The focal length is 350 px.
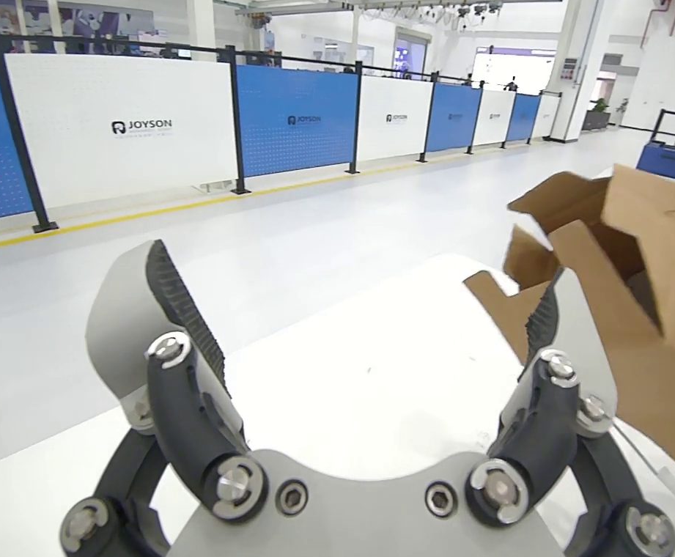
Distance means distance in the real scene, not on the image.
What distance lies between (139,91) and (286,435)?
8.999 ft

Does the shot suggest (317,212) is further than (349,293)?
Yes

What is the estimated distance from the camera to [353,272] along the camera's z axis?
210.2 centimetres

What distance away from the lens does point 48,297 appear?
177.2 centimetres

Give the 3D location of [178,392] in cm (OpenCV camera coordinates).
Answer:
(-3.4, 2.4, 7.8)

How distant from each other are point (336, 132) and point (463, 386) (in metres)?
3.488

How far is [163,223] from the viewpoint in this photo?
256.9 cm

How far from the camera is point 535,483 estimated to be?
0.217 feet

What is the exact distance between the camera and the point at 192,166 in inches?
111.28

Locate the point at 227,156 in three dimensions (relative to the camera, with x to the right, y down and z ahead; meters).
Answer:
(-0.929, -1.030, 2.957)

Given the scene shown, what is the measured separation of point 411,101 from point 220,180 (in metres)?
2.462

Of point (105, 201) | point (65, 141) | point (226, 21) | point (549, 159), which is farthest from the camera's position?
point (226, 21)

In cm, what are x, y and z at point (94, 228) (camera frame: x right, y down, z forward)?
(-166.3, -34.4, 245.4)

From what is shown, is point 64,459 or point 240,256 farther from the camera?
point 240,256

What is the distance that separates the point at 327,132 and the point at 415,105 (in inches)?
52.32

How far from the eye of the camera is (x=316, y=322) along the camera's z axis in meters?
0.579

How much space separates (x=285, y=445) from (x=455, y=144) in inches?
206.12

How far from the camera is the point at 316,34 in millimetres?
6111

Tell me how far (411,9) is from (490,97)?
2616 mm

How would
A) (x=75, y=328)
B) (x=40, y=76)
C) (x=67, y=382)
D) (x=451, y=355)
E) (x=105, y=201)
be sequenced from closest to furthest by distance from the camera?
(x=451, y=355)
(x=67, y=382)
(x=75, y=328)
(x=40, y=76)
(x=105, y=201)

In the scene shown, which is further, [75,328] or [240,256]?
[240,256]

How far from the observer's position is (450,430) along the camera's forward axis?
1.365ft

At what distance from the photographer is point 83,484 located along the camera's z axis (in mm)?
348
